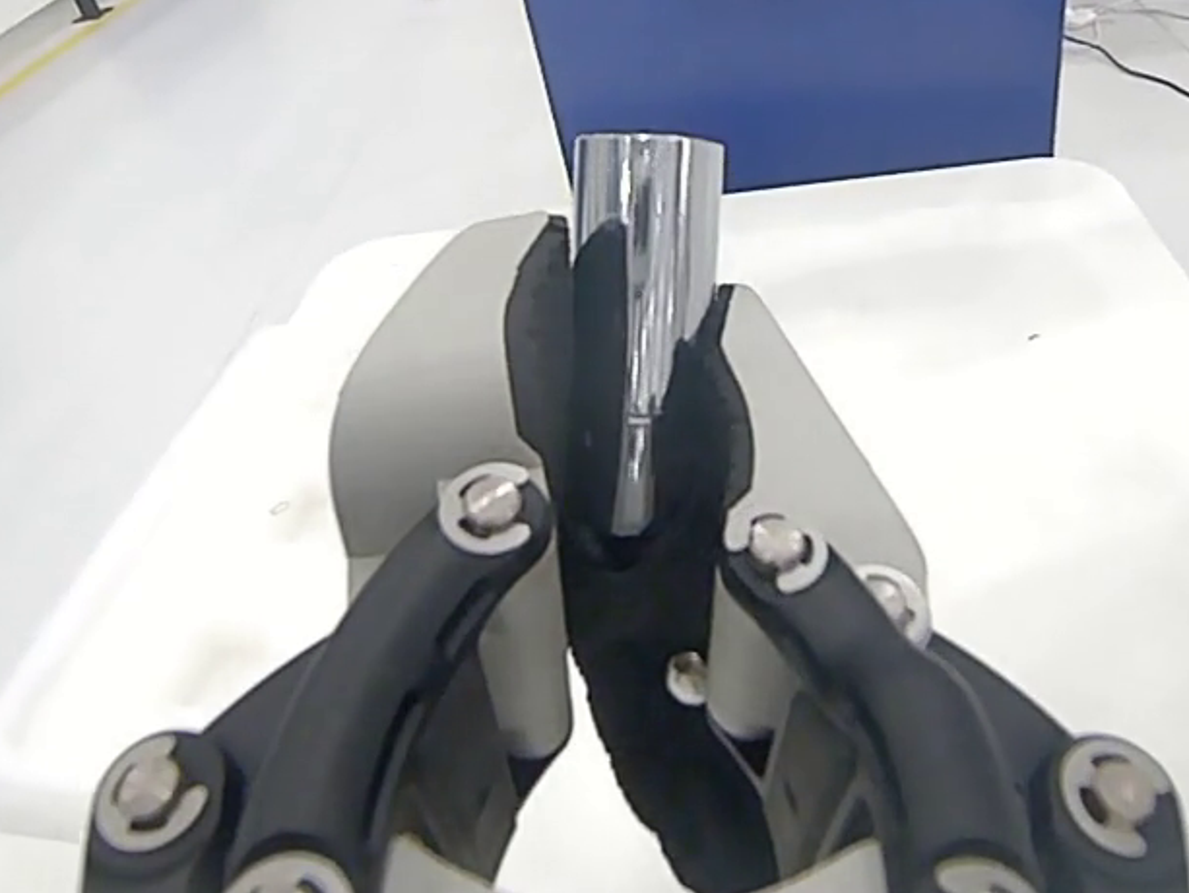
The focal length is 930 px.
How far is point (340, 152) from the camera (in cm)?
239.8
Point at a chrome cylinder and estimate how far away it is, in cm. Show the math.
Location: (644, 191)
Opposite edges: (632, 535), (650, 135)
Apparent span = √((650 - 632)² + (535 - 135)²) = 400 px
Physical span ≈ 4.9 cm
Distance = focal length · physical span / apparent span = 930 · 4.9 / 400 = 11.4 cm
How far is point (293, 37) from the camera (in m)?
3.26
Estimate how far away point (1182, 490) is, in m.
0.42
